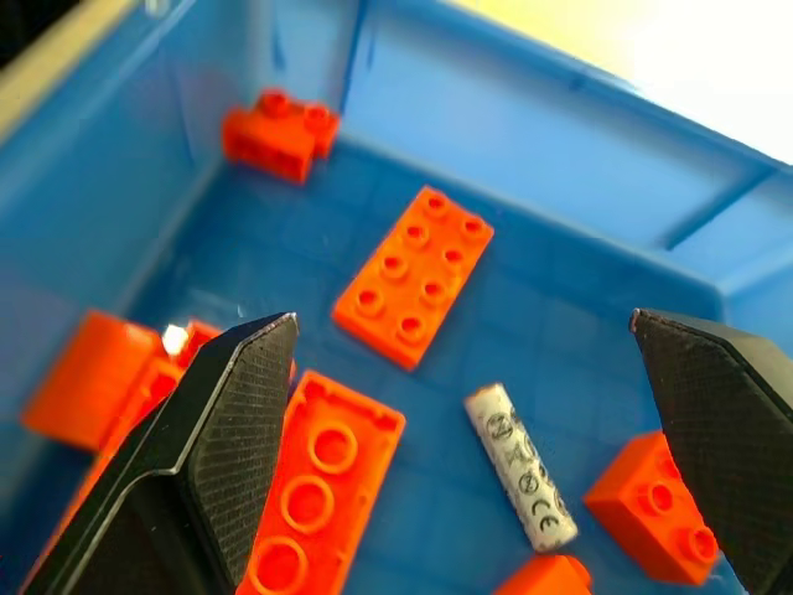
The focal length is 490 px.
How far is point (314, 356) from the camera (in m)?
0.151
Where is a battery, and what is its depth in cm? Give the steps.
Position in the image: (549, 526)
Endpoints: (500, 478), (540, 458)
Span in the image = sqrt((540 - 500)^2 + (478 - 458)^2) = 45 px
Actual span ≈ 1.3 cm
Distance from the camera = focal length * actual span / span in the image = 490 * 1.3 / 45 = 14.2 cm
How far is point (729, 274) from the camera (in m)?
0.194
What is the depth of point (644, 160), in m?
0.170
